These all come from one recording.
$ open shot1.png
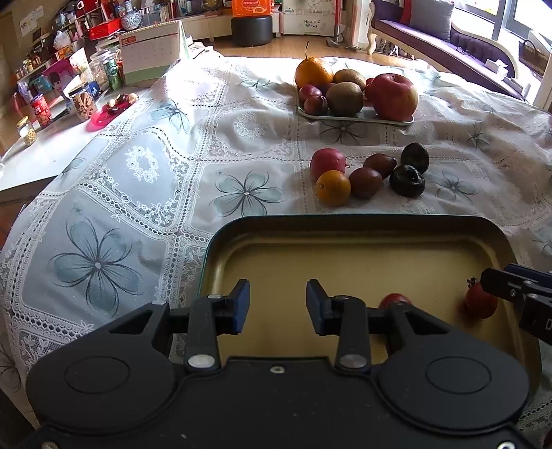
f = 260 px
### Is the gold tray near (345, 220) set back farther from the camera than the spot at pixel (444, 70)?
no

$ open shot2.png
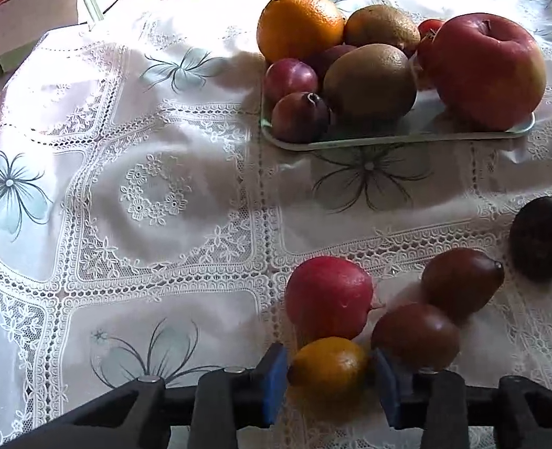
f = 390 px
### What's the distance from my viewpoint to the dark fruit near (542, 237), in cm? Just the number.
17.2

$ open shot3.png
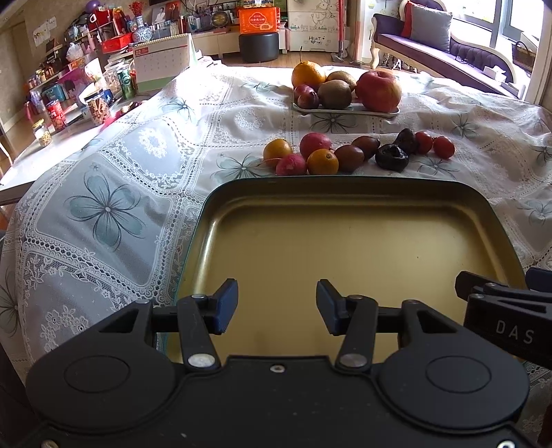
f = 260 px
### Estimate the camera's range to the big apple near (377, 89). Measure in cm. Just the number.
34.3

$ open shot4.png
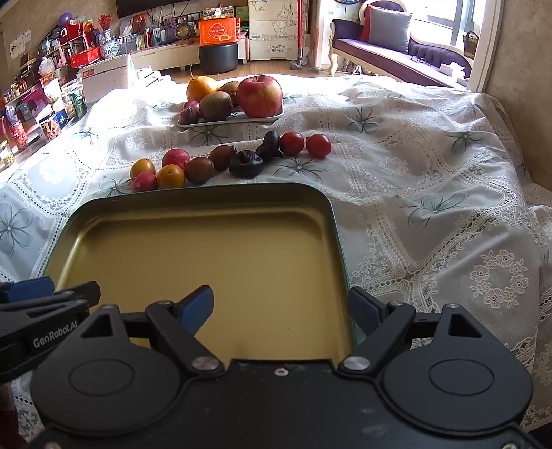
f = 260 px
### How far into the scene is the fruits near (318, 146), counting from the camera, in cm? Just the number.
33.5

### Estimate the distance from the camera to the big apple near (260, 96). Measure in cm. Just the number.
35.8

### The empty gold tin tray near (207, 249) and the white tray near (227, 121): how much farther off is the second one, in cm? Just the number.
14.4

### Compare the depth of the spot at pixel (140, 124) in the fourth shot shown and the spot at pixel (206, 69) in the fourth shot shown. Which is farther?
spot at pixel (206, 69) in the fourth shot shown

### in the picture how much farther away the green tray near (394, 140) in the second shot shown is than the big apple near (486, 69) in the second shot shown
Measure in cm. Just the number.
3.8

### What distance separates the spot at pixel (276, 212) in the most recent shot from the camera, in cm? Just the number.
27.0

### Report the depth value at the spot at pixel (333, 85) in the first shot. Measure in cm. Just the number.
33.9

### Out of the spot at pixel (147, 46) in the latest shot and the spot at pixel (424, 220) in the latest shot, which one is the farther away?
spot at pixel (147, 46) in the latest shot

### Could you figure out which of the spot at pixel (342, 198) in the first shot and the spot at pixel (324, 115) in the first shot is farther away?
spot at pixel (324, 115) in the first shot

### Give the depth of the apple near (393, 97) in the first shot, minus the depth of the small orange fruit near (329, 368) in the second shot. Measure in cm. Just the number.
15.7

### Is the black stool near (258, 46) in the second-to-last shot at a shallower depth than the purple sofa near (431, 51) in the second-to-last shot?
no

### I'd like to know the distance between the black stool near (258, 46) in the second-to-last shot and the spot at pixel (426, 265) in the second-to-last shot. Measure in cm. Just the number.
246.2

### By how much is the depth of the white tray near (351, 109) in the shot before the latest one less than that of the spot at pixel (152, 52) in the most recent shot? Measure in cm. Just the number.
168.9

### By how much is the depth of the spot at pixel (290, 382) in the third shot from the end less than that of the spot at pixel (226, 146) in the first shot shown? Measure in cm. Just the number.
17.9

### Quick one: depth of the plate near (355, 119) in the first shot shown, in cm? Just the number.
34.1

